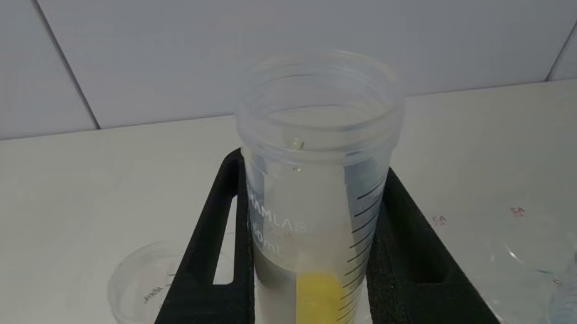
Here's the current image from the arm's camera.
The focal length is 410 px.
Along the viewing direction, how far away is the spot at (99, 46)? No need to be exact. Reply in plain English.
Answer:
The distance between the lens and the spot at (99, 46) is 29 centimetres.
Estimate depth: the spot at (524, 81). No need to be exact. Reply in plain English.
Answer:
The distance from the camera to the spot at (524, 81) is 36 centimetres.
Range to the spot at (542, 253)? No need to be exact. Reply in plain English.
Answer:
The spot at (542, 253) lies at roughly 26 centimetres from the camera.
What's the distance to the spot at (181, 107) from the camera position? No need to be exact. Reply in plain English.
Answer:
The z-distance from the camera to the spot at (181, 107) is 34 centimetres.
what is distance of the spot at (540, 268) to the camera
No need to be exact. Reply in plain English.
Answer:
The estimated depth of the spot at (540, 268) from the camera is 25 centimetres.
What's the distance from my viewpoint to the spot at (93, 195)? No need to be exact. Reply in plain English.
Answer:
The spot at (93, 195) lies at roughly 30 centimetres from the camera.
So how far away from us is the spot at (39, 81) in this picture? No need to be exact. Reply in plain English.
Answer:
The spot at (39, 81) appears at a camera distance of 31 centimetres.
